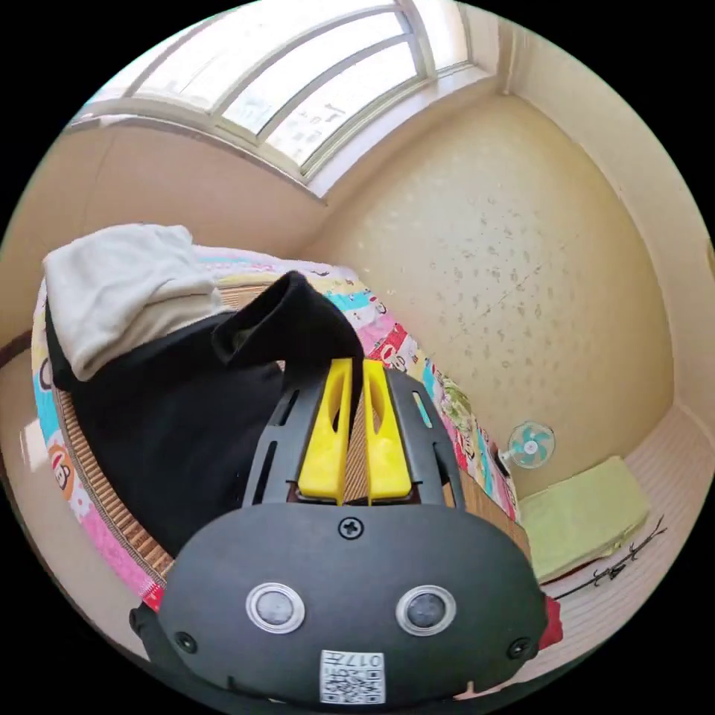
The spot at pixel (534, 412) to the spot at pixel (535, 427), how far?
A: 0.15 m
B: 0.24 m
Answer:
B
Depth estimate for the spot at pixel (520, 289), please.
A: 1.18 m
B: 6.63 m
C: 2.10 m
D: 3.73 m
Answer:
A
I want to know how far the spot at pixel (534, 412) is from the camera.
A: 1.37 m
B: 2.30 m
Answer:
A
how far is it the spot at pixel (520, 289) to the spot at pixel (468, 388)
A: 0.86 m
B: 1.87 m
Answer:
A
Could you tell me how far apart the spot at pixel (485, 280) and the spot at pixel (513, 404) really are?
A: 0.50 m
B: 0.99 m
C: 0.12 m
D: 0.25 m
Answer:
B
